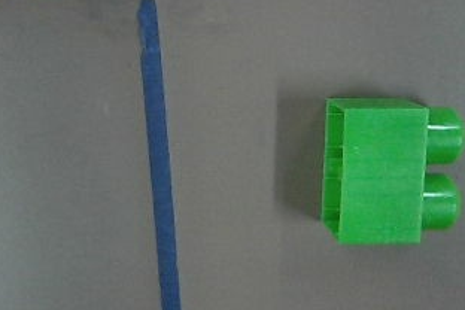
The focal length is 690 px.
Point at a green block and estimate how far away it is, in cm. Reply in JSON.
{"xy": [380, 195], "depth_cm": 31.2}
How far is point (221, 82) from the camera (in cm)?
33.7
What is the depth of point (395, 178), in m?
0.311
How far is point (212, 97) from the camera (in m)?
0.339
